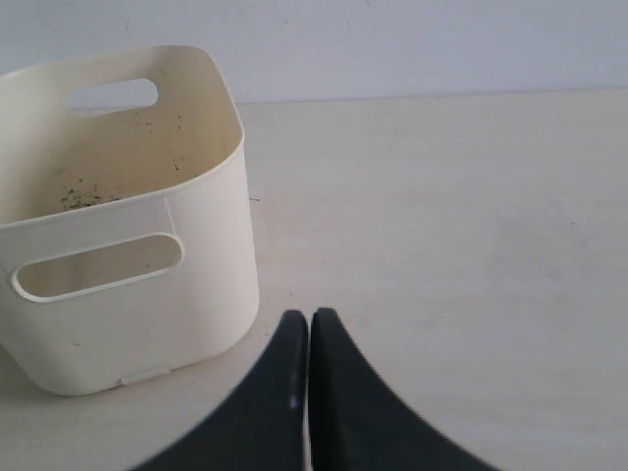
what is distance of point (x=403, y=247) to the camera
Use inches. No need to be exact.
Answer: Maybe 16 in.
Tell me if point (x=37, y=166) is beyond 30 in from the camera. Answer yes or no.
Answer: No
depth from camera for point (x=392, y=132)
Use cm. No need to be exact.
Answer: I'd say 57 cm.
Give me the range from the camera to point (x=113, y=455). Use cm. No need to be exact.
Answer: The depth is 28 cm.
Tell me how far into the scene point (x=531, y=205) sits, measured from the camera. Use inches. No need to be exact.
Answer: Maybe 17 in.
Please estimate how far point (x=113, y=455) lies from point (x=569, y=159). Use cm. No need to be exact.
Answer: My estimate is 47 cm.
